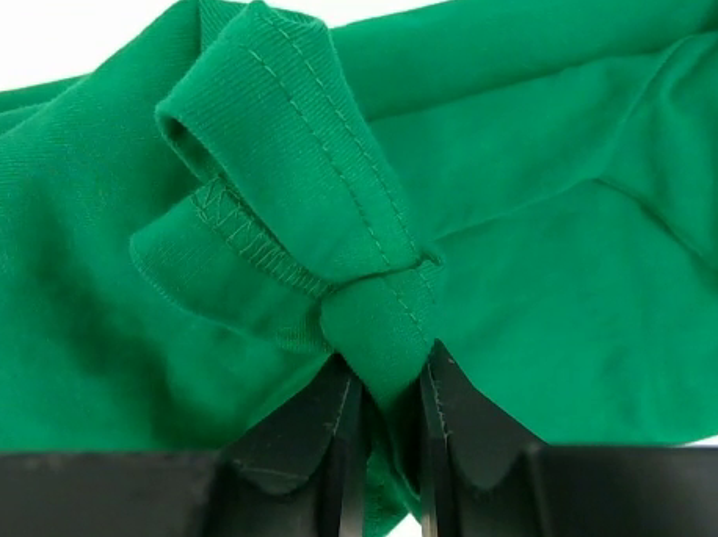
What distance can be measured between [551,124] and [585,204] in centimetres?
3.1

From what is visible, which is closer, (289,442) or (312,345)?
(289,442)

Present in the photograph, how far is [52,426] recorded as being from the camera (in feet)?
0.48

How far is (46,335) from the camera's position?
13.7cm

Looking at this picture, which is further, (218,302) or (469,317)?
(469,317)

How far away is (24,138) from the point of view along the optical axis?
118mm

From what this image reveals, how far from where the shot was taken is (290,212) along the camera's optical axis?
0.352 feet

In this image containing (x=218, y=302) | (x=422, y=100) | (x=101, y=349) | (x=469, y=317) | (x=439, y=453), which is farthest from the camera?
(x=469, y=317)

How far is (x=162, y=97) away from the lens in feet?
0.37

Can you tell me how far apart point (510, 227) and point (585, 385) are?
0.06m

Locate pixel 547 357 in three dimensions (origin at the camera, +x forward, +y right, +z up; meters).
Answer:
(0.199, 0.062, -0.029)

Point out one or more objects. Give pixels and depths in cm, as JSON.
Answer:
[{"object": "bright green short-sleeved cloth t-shirt", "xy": [585, 190], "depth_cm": 18.6}]

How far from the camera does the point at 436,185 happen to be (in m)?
0.17

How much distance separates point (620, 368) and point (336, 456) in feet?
0.51

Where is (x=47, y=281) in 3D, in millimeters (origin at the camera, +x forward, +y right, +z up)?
(131, -64, -3)

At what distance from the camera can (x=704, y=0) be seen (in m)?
0.17

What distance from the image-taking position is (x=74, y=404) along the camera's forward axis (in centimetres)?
14.6

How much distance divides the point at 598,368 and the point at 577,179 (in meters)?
0.07
